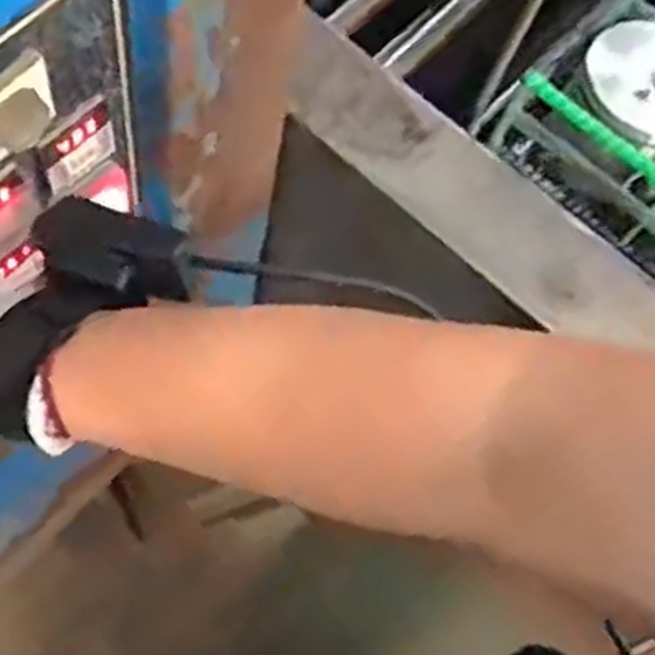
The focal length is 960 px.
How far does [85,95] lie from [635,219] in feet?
1.470

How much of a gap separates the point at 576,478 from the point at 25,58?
313 millimetres

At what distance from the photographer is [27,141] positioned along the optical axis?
469mm

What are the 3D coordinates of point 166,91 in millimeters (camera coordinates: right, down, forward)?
(-93, -135, 537)

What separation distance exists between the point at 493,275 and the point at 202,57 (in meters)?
0.294

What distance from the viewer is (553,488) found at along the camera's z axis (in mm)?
309

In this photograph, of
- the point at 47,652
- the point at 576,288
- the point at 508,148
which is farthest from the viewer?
the point at 47,652

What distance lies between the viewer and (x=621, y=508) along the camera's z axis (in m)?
0.291

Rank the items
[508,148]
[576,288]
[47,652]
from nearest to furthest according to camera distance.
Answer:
[576,288] → [508,148] → [47,652]

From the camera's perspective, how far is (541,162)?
0.791 meters

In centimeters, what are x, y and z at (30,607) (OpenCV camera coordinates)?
(-38.2, 36.1, 120.1)

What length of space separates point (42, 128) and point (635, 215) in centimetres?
47.6

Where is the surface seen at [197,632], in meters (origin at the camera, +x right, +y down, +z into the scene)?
(-0.171, 0.397, 1.244)

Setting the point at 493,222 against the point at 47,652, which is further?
the point at 47,652

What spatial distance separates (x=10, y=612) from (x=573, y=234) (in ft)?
2.821

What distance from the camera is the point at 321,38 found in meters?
0.773

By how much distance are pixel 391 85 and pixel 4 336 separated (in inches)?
19.74

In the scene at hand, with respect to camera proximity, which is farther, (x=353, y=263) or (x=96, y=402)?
(x=353, y=263)

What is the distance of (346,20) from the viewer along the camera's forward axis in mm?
908

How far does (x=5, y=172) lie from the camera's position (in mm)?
486

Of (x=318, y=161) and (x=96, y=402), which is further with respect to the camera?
(x=318, y=161)

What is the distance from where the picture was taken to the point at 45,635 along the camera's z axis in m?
1.204

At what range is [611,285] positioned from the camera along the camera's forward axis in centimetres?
73.4
